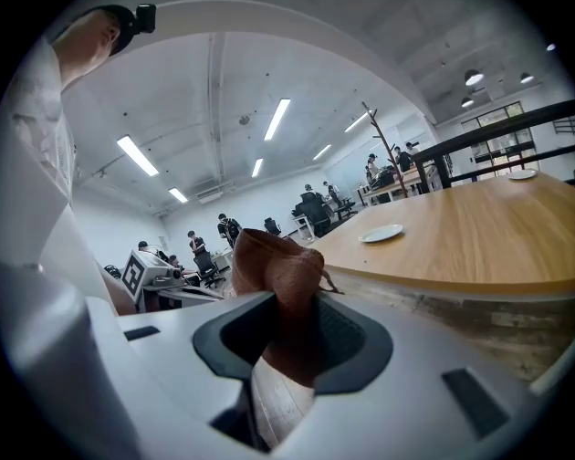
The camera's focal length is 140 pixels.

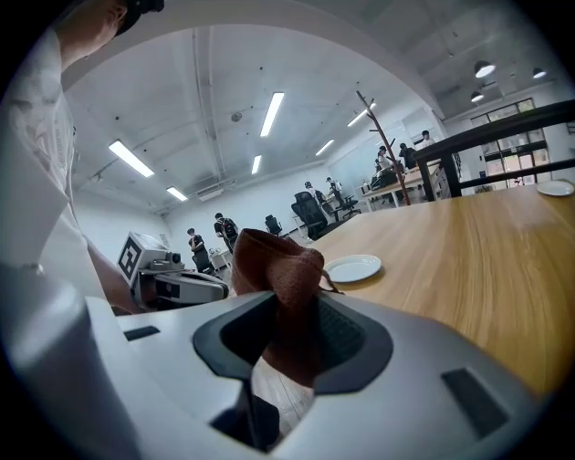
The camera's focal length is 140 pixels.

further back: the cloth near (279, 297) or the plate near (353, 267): the plate
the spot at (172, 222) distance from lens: 4.6 m
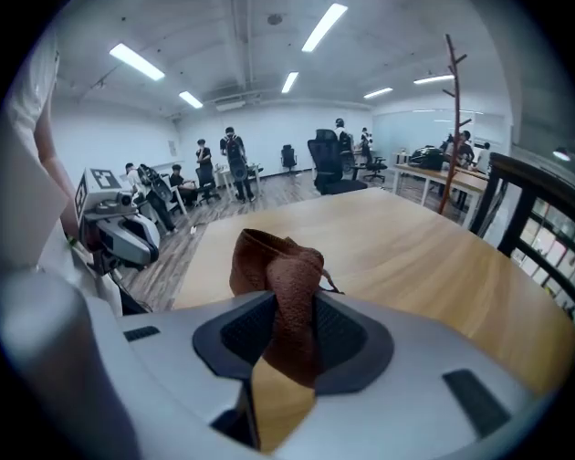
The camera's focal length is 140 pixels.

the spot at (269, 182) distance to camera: 4.5 m
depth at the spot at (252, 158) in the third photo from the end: 4.7 m
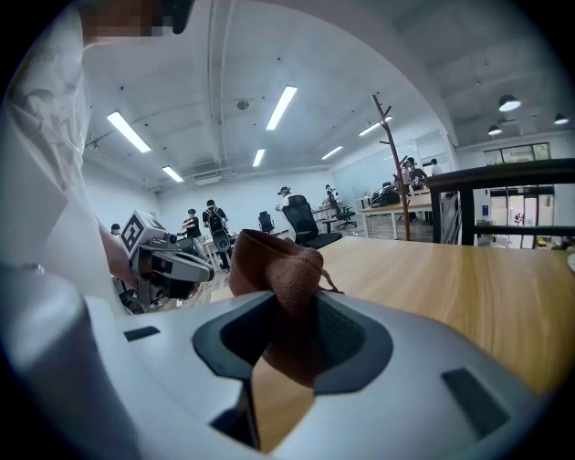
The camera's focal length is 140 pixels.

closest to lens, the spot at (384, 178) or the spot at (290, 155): the spot at (384, 178)
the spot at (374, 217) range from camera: 4.5 m
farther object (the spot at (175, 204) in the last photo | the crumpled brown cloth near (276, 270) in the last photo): the spot at (175, 204) in the last photo
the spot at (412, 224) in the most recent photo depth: 2.7 m
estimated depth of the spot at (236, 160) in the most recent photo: 4.8 m
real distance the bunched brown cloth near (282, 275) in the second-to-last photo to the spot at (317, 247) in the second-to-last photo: 0.2 m
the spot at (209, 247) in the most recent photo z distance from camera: 3.2 m
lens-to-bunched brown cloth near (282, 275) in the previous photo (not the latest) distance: 0.1 m
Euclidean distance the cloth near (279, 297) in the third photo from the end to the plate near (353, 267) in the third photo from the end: 0.3 m
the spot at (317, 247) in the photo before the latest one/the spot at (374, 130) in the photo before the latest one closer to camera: the spot at (317, 247) in the photo before the latest one
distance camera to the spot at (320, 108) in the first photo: 3.3 m
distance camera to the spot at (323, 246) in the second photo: 0.6 m
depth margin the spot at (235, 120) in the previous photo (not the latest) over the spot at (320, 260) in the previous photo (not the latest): 3.8 m
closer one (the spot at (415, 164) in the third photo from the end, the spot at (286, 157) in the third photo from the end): the spot at (415, 164) in the third photo from the end
